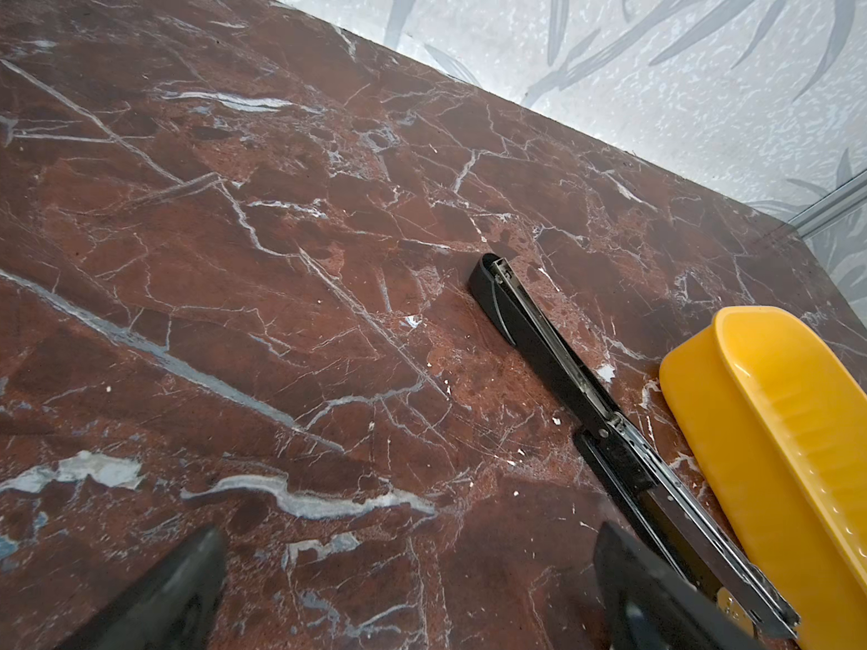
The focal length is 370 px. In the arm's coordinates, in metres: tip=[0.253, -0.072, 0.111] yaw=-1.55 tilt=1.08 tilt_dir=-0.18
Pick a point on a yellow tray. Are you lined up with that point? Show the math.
Yellow tray: at (852, 589)
Where the gripper would land if lowered vertically: (325, 569)
Error right in the image ≈ 0.292 m
Error up in the image ≈ -0.010 m
Image right, in the arm's axes = (cos(yaw), sin(yaw)) = (cos(-1.55), sin(-1.55)) = (0.021, -1.000)
Image up, in the arm's axes = (-sin(yaw), cos(yaw)) = (1.000, 0.021)
Move = error right · image right + error up · image up = 0.292 · (0.021, -1.000) + (-0.010) · (1.000, 0.021) = (-0.004, -0.292) m
Target = tip + move = (0.253, -0.072) + (-0.004, -0.292) = (0.249, -0.364) m
Length of the move = √((-0.004)² + (-0.292)²) = 0.292 m
Lined up (within 0.02 m)? 0.292 ≥ 0.02, so no
